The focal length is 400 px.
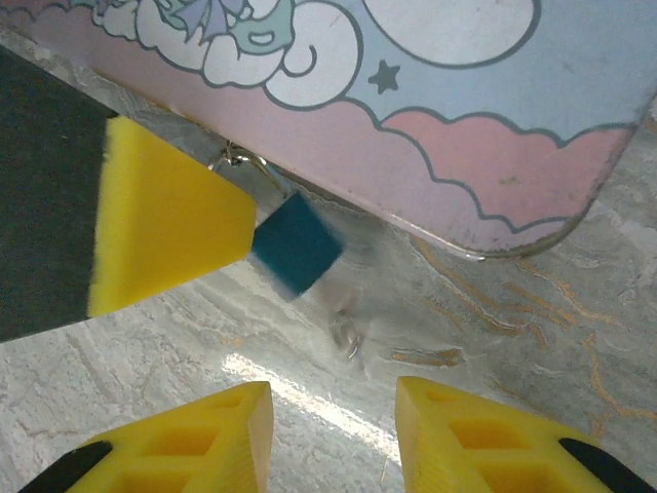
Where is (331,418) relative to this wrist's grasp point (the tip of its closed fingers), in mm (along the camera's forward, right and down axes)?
(55, -1, 29)

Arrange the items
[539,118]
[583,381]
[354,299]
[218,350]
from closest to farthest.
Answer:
[539,118] < [583,381] < [354,299] < [218,350]

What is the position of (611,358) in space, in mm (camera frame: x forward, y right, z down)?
(117, 83, 33)

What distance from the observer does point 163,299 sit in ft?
0.594

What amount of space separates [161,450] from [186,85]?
0.237ft

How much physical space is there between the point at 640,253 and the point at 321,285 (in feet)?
0.334

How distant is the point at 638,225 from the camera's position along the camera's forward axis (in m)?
0.117

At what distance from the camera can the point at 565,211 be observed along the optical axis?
0.060 m

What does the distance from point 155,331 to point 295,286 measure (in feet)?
0.313

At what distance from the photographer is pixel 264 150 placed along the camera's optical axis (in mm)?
79

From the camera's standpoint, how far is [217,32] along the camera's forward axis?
0.083 metres

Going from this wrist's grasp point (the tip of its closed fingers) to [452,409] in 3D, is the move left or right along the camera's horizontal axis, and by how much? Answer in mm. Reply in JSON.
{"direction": "right", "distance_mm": 22}

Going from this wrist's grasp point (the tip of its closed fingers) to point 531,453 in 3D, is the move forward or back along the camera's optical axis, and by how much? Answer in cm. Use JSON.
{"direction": "back", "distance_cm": 3.4}

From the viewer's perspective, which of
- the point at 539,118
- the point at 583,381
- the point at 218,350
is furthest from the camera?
the point at 218,350

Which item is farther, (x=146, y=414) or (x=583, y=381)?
(x=146, y=414)

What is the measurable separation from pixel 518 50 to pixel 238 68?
52mm

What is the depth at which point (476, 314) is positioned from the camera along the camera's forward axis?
0.132 m

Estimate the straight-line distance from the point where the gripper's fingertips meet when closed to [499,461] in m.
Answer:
0.042

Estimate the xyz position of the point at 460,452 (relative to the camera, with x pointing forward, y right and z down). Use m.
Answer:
(0.061, 0.020, 0.032)

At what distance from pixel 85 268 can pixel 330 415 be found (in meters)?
0.113

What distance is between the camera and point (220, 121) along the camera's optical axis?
82 mm

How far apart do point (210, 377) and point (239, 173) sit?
0.287ft

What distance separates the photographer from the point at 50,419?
0.677ft

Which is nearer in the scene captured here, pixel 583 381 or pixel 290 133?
pixel 290 133

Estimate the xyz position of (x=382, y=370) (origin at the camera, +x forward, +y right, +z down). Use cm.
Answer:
(14.3, 1.8, 4.4)

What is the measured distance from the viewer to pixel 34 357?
21.3 cm

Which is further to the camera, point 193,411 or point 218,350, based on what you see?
point 218,350
